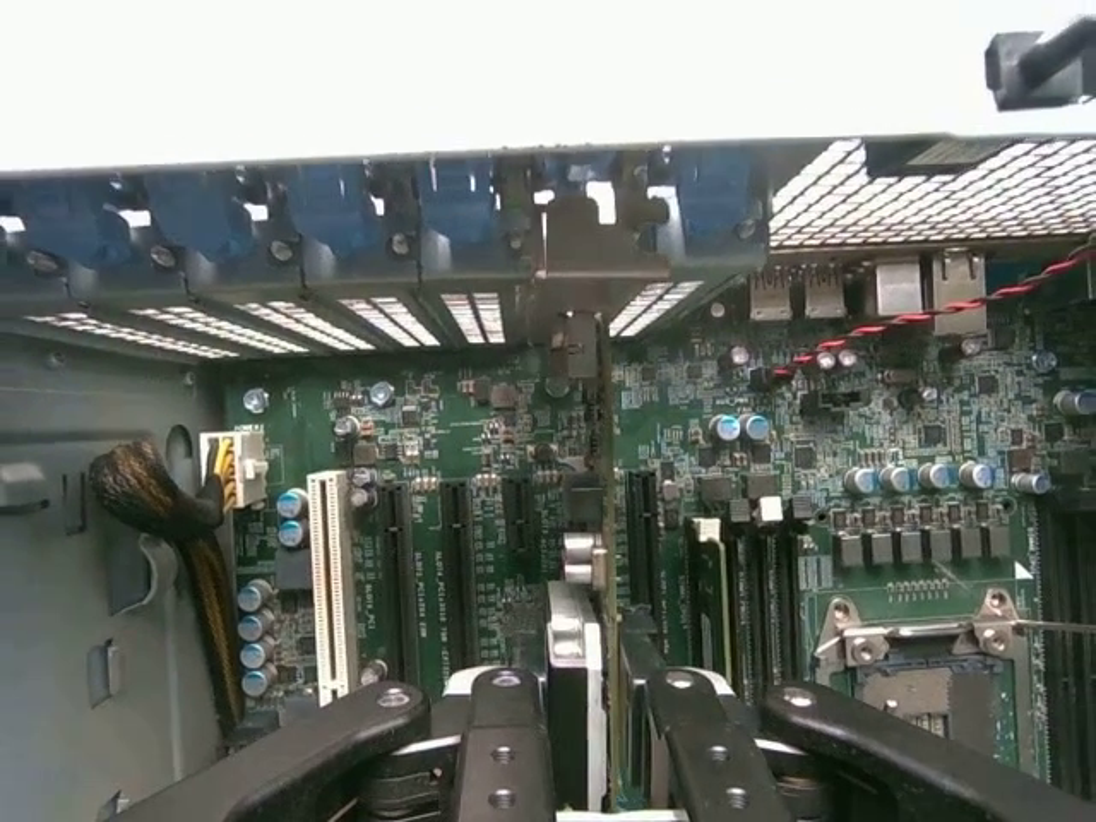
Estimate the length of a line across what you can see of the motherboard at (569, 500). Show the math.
True size ≈ 26.7 cm
Opposite edges: (268, 476), (1038, 539)
Size in pixels = sqrt((1038 - 268)^2 + (539 - 476)^2) = 773 px
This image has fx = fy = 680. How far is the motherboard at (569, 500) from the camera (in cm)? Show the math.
Depth = focal length * true size / size in pixels = 680 * 26.7 / 773 = 23.5 cm
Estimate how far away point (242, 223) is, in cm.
11.0
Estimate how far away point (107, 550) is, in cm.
16.9
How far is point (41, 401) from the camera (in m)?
0.148
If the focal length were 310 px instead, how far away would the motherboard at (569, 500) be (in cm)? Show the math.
Depth = focal length * true size / size in pixels = 310 * 26.7 / 773 = 10.7 cm
